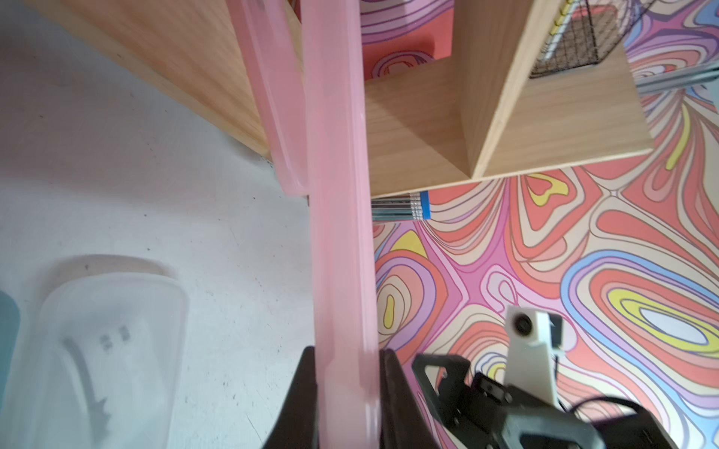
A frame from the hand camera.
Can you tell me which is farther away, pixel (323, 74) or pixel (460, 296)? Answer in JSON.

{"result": "pixel (460, 296)"}

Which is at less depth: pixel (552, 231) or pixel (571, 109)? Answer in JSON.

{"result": "pixel (571, 109)"}

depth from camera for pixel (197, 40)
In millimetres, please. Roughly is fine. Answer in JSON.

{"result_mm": 169}

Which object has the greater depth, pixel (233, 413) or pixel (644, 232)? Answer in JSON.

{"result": "pixel (644, 232)"}

